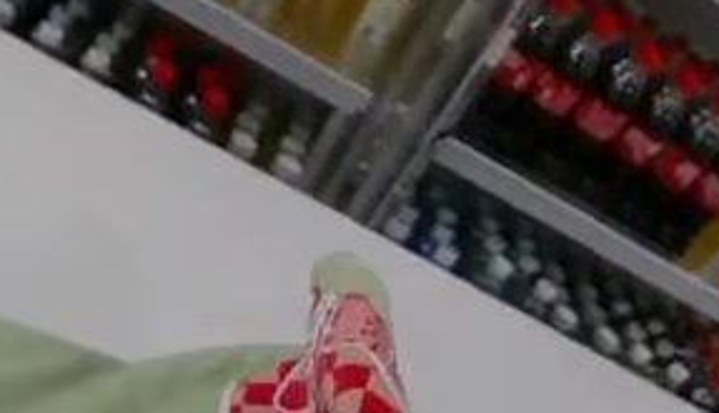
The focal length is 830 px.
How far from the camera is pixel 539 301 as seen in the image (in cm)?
124.4

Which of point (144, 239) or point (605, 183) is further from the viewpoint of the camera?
point (605, 183)

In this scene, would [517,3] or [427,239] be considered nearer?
[517,3]

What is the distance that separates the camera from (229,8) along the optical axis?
106.4 cm

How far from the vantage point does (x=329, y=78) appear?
107.4 cm

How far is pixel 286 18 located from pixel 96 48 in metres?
0.255

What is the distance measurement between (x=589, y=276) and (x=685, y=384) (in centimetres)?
23.6

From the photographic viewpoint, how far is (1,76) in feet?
1.649

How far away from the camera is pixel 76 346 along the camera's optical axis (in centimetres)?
35.7

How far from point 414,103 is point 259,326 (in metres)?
0.597

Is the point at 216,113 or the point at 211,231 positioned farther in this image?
the point at 216,113

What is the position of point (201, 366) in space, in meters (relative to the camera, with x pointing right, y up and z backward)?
(-0.074, -0.075, -0.380)

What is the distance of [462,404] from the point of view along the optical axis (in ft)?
1.639

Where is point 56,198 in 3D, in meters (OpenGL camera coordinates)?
(-0.165, 0.004, -0.441)

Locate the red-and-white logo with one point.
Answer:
[326,391]

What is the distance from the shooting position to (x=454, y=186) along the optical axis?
4.541 feet

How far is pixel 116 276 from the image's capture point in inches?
16.37

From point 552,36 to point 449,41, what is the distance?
0.599ft
